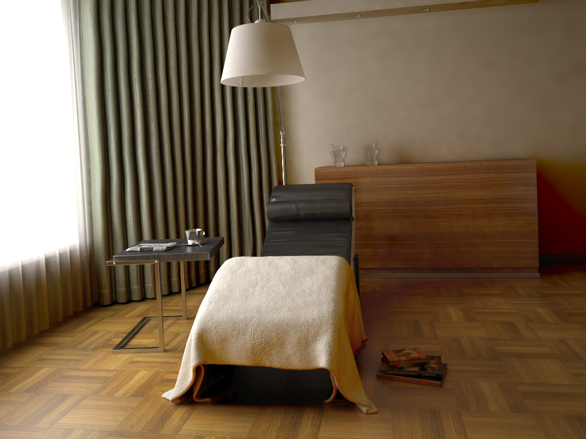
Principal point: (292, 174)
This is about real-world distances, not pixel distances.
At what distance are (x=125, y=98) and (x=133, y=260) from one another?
1394 mm

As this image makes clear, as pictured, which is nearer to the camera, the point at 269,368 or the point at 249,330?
the point at 249,330

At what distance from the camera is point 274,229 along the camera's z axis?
3370 millimetres

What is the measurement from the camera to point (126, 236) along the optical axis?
3672mm

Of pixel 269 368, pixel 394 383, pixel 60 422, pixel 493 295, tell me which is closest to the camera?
pixel 60 422

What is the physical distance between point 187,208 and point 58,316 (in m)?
1.18

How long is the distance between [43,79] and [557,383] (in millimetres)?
3176

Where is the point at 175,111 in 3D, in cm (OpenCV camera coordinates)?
(-89, -47, 383)

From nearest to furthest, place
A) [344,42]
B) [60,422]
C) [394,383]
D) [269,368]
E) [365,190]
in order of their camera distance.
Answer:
[60,422] → [394,383] → [269,368] → [365,190] → [344,42]

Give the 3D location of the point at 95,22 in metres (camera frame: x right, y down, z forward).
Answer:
(-1.35, -1.04, 3.47)

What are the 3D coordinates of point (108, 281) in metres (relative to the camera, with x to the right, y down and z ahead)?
(-1.30, 0.76, 3.56)

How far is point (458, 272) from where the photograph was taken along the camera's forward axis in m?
3.94

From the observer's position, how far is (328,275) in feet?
7.38

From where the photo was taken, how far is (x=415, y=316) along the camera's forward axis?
10.0 ft

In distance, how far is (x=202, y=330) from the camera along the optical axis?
80.9 inches

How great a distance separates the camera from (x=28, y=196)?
2903 millimetres

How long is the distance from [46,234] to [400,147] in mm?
2819

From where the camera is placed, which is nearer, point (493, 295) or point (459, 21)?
point (493, 295)

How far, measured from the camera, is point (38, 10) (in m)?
3.09

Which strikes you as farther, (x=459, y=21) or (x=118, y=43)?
(x=459, y=21)

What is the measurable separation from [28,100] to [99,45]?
2.60ft

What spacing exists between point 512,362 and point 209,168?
2.57 meters

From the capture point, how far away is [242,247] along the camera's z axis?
4217 millimetres
